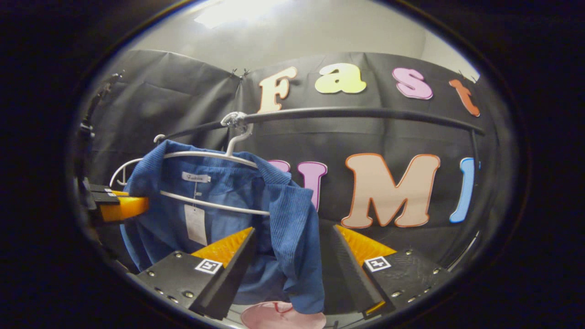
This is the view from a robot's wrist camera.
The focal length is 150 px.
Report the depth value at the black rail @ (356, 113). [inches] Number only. 7.1
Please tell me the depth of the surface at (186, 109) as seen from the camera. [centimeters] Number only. 57.6
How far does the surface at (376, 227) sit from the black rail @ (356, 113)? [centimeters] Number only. 45.1
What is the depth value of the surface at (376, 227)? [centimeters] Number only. 41.6
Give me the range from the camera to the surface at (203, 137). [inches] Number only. 26.2
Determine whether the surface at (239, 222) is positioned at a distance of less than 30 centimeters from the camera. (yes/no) Yes.
